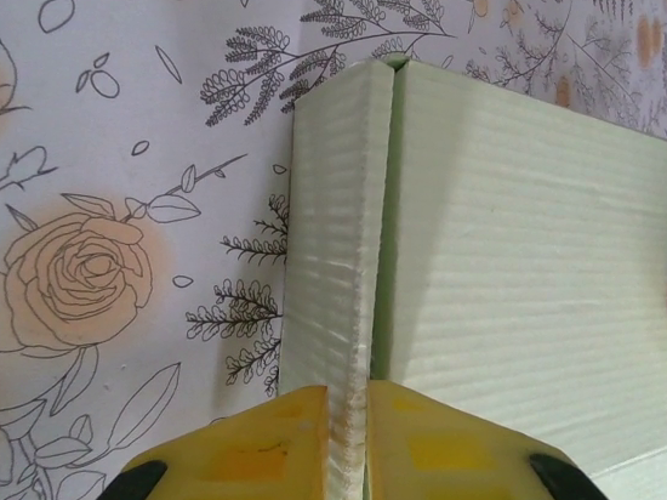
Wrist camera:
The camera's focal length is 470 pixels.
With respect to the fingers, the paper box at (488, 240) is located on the right.
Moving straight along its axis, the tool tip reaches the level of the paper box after 0.030 m.
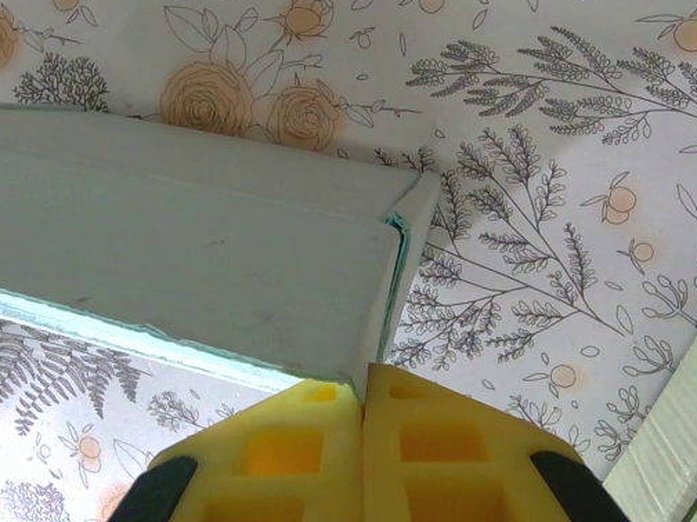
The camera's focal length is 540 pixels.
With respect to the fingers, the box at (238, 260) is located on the left.
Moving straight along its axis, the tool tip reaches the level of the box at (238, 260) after 0.010 m.
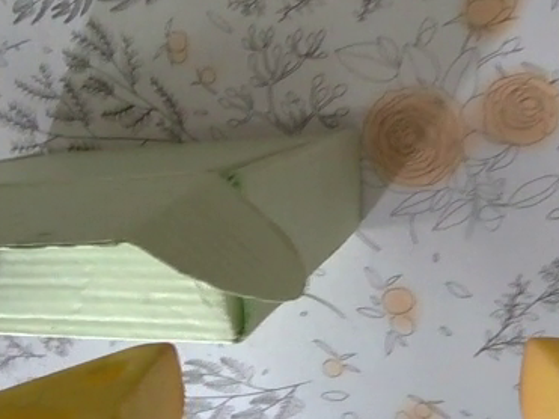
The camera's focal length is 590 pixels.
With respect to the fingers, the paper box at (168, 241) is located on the left.
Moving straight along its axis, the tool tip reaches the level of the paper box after 0.023 m.
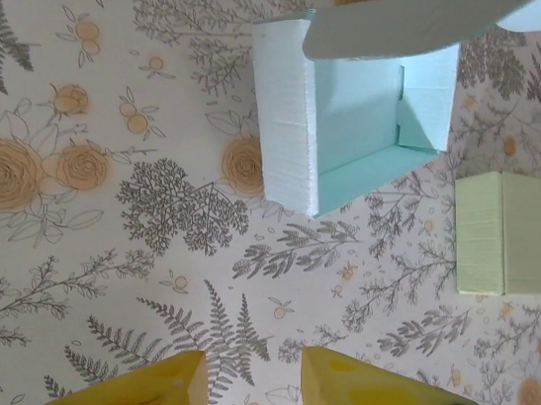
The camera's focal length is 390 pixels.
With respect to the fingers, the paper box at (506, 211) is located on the right.
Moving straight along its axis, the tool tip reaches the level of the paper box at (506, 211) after 0.217 m.
